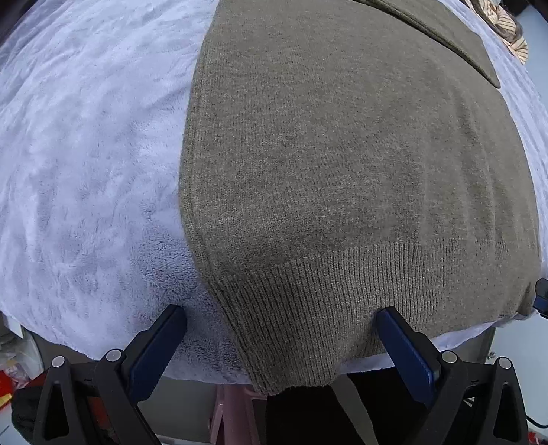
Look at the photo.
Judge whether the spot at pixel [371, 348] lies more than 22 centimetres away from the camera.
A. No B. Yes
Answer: A
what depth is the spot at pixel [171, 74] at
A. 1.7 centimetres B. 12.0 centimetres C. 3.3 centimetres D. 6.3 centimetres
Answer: B
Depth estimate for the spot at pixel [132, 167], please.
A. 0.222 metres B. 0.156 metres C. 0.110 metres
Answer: C
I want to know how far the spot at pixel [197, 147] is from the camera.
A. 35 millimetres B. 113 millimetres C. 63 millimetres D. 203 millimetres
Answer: B
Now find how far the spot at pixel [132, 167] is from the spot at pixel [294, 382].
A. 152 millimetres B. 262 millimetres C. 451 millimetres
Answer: A
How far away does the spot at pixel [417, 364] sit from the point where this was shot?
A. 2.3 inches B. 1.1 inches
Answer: A
